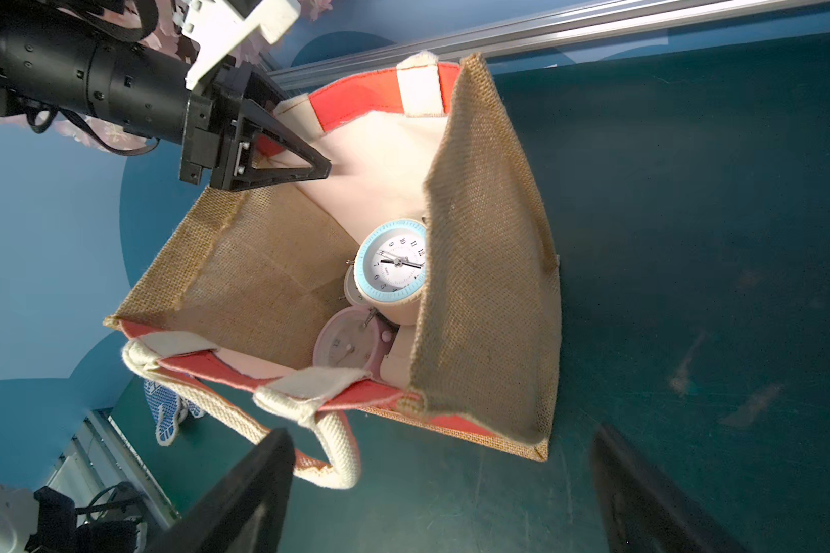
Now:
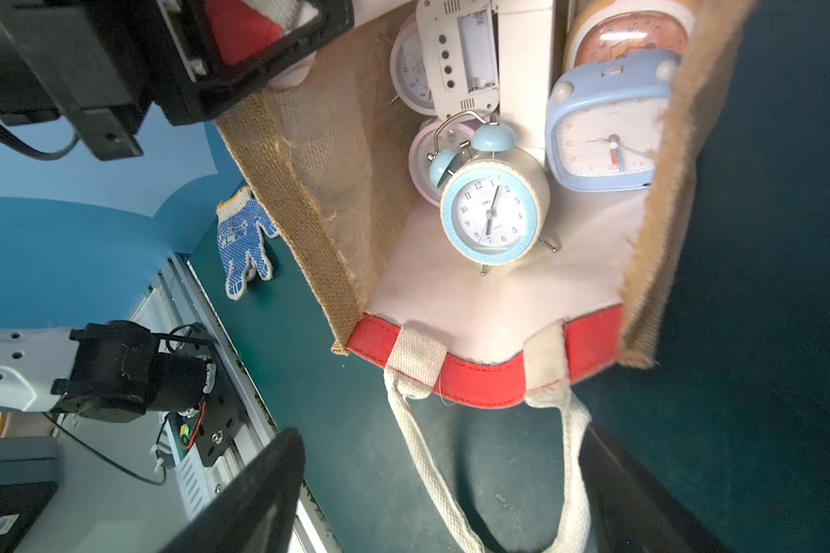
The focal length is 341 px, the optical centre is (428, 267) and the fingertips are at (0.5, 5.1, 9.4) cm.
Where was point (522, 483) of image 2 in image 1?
[439, 542]
